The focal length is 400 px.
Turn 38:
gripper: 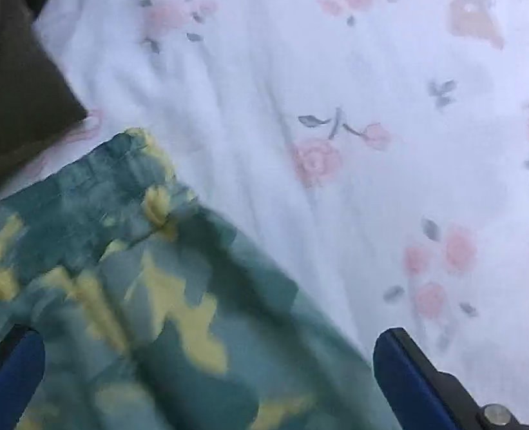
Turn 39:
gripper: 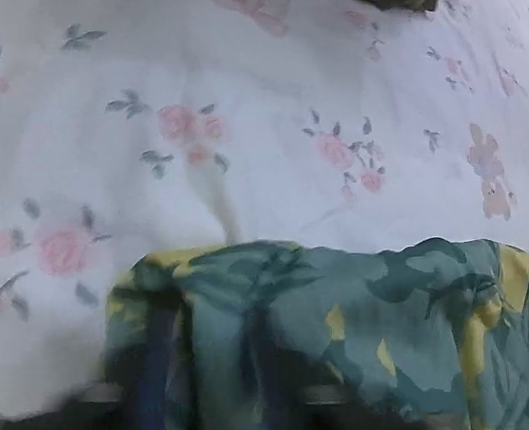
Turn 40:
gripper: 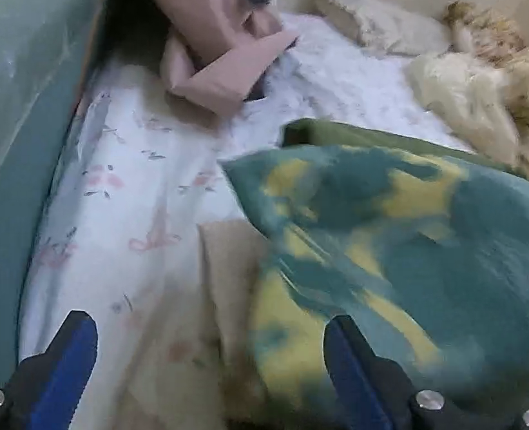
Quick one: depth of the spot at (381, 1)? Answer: Roughly 1.125 meters.
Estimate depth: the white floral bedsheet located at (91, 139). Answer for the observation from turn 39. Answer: Somewhere near 0.165 meters.
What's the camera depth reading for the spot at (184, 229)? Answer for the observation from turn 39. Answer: Close to 0.175 meters.
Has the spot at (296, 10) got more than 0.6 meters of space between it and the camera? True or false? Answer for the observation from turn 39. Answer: False.
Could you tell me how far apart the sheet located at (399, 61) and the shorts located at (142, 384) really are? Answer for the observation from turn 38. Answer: Just about 0.175 meters.
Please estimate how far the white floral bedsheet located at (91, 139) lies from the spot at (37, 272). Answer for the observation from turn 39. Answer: Around 0.065 meters, point to point.
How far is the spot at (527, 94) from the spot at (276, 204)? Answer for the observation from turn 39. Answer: Looks like 0.365 meters.
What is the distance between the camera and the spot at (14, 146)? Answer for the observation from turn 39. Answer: The depth is 0.148 meters.
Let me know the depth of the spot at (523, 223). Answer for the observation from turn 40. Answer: Roughly 0.198 meters from the viewpoint.
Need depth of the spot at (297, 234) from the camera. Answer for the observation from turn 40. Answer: Roughly 0.187 meters from the viewpoint.
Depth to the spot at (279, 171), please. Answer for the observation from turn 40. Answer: 0.202 meters.
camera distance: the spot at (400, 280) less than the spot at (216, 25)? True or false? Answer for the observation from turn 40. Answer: True.
